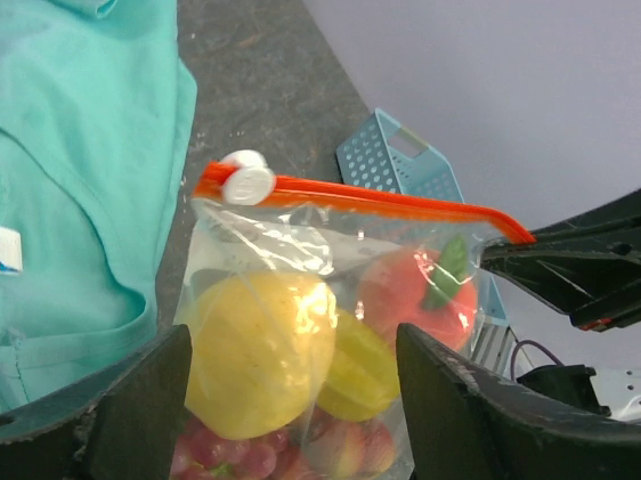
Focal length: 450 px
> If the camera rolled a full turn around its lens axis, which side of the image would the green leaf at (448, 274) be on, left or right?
right
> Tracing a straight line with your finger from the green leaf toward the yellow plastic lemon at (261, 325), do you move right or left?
left
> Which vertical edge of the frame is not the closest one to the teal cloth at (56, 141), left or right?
right
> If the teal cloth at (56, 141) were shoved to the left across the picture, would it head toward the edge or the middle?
the edge
